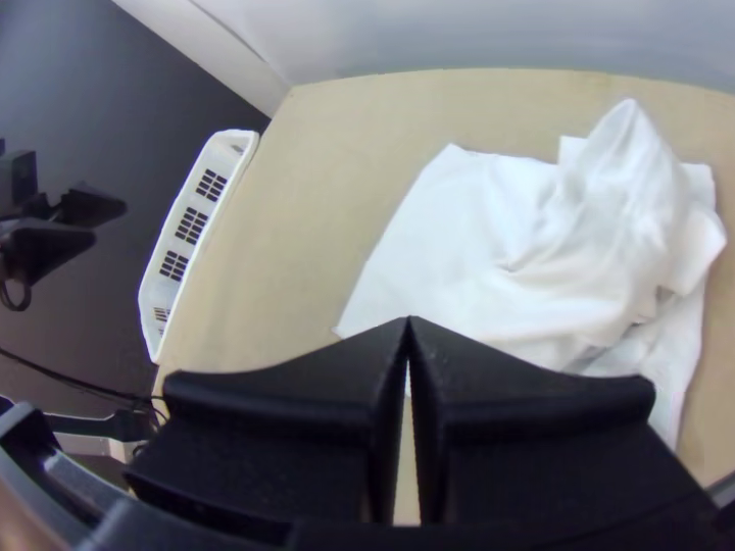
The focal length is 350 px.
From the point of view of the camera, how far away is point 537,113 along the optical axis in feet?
0.91

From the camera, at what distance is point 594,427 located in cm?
3.8

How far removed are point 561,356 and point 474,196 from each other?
13.6 centimetres

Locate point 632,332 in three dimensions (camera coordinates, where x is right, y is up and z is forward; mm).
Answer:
(162, -41, 172)

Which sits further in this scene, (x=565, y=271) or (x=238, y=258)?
(x=238, y=258)

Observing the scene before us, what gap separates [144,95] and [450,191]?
1.49 meters

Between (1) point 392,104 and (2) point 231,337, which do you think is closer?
(1) point 392,104

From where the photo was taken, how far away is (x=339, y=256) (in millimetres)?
387

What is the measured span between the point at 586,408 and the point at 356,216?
364 mm

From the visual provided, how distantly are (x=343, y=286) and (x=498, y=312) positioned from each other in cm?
20.2

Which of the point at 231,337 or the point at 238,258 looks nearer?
the point at 231,337

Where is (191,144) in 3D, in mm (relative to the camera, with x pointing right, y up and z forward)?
(-807, 553, 1351)

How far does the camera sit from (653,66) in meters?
0.27

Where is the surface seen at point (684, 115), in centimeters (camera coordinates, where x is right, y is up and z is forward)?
(26.4, 12.7, 17.9)

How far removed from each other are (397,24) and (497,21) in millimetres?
190

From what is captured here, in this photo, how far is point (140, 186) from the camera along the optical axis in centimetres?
125.6

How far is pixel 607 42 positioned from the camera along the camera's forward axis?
0.29m

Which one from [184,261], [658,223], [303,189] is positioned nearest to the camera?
[658,223]

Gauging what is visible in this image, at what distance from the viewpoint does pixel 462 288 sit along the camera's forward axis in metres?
0.23

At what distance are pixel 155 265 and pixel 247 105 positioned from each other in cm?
90.1

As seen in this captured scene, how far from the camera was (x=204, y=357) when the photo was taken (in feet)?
1.73

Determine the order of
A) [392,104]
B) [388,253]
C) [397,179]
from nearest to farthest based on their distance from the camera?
[388,253], [397,179], [392,104]

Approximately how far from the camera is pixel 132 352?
4.623 feet
